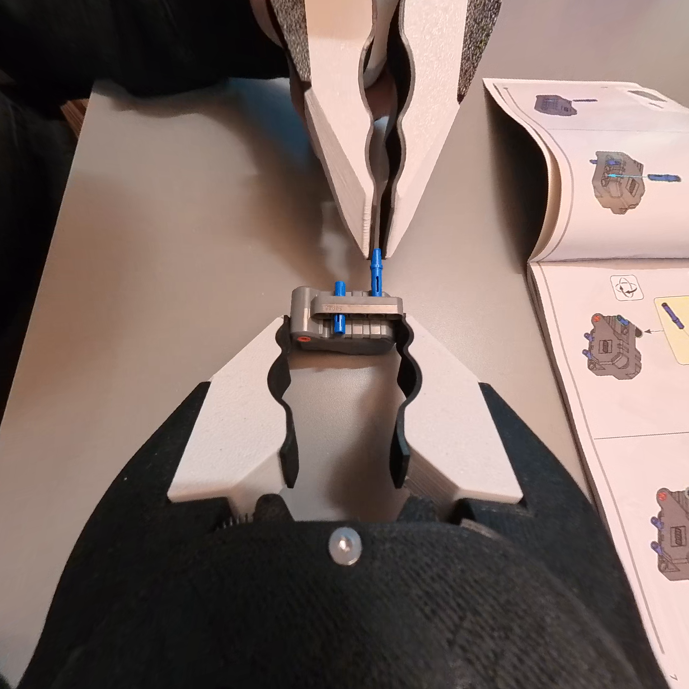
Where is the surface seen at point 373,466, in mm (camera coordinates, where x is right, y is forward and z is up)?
(14, 140, -59)

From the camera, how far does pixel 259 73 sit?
214 millimetres

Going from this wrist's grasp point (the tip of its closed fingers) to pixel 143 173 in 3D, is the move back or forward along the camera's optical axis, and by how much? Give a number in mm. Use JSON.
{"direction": "forward", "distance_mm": 42}

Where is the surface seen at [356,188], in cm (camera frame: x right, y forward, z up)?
(0.5, 11.7, 6.3)

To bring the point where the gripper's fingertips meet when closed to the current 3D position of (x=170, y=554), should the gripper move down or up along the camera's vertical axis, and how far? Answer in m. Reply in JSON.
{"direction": "down", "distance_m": 0.052}

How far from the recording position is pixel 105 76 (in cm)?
21.6

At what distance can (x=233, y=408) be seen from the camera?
0.266 ft

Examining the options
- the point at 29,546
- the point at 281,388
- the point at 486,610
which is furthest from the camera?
the point at 29,546

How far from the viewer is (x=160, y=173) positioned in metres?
0.196

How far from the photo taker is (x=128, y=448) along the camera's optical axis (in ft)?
0.458

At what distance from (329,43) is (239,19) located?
138 mm

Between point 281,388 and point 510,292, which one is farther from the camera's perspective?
point 510,292

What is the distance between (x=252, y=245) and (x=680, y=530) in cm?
26.0

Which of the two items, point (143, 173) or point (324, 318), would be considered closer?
point (324, 318)

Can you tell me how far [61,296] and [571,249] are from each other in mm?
288

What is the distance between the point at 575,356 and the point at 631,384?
30mm

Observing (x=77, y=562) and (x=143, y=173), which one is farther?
(x=143, y=173)

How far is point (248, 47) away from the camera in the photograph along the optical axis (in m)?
0.197

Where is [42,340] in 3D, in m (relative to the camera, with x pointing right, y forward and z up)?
(-0.163, 0.156, 0.002)

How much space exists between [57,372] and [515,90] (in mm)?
355

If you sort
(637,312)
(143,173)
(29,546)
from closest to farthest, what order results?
(29,546), (637,312), (143,173)

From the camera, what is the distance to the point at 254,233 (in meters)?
0.182

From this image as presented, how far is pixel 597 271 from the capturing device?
172 mm

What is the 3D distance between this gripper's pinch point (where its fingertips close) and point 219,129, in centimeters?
17.8

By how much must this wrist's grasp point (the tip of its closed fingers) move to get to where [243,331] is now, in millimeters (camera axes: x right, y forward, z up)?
(-56, 8, -7)

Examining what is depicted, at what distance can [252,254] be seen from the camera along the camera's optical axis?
0.177 meters

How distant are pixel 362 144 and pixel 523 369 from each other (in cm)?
13.6
